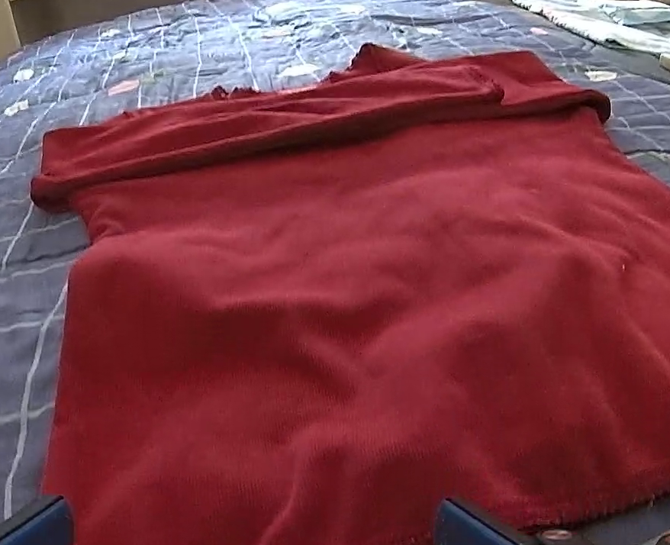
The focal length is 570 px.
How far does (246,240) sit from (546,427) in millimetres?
200

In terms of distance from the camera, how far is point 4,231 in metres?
0.378

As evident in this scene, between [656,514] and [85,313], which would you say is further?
[85,313]

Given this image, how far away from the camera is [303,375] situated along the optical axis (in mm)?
223

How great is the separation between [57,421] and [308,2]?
1061 millimetres

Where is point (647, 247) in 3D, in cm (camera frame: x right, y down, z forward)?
(17.8, -2.0, 28.8)

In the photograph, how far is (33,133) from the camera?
1.829ft

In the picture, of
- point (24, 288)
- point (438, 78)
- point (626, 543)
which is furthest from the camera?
point (438, 78)

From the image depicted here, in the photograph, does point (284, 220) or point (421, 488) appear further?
point (284, 220)

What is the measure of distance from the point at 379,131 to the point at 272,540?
13.50 inches

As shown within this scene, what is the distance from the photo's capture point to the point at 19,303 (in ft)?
0.954

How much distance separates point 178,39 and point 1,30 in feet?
3.712

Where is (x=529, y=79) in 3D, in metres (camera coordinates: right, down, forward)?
(0.202, -0.202, 0.537)

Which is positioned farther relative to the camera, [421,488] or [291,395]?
[291,395]

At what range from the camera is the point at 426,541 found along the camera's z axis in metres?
0.158

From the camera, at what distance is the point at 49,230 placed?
0.371 meters

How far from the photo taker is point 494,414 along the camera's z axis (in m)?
0.179

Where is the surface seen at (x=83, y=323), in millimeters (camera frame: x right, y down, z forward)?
(-108, 20, 227)

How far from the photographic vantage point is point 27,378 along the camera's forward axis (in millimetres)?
234

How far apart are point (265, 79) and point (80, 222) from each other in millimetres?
332

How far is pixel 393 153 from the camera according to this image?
1.320ft

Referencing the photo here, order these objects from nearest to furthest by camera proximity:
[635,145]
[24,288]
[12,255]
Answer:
1. [24,288]
2. [12,255]
3. [635,145]

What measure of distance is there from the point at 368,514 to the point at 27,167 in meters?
0.474
